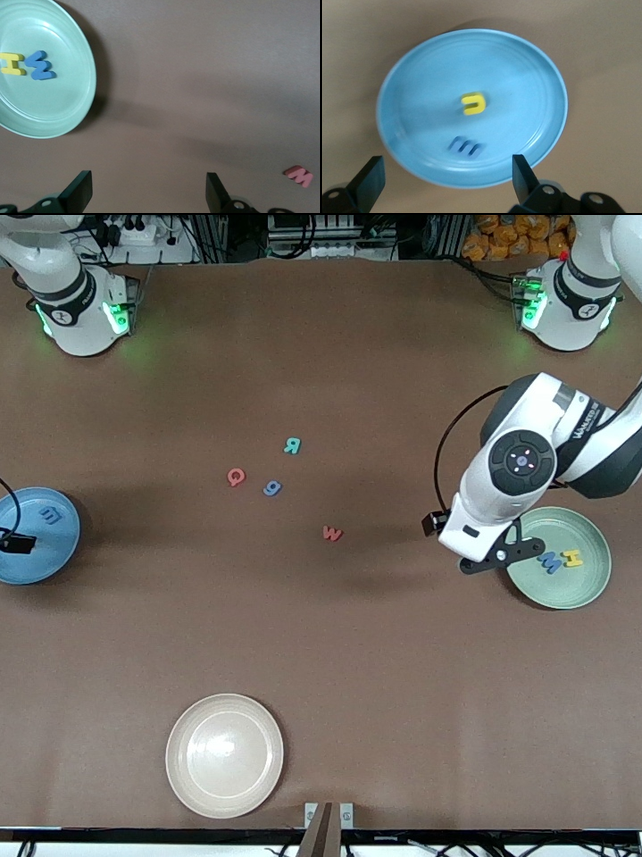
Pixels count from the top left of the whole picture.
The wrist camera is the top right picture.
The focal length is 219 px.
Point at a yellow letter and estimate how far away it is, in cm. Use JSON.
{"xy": [473, 103], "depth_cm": 24.1}
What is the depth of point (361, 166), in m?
0.281
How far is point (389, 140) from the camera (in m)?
0.236
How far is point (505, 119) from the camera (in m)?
0.254
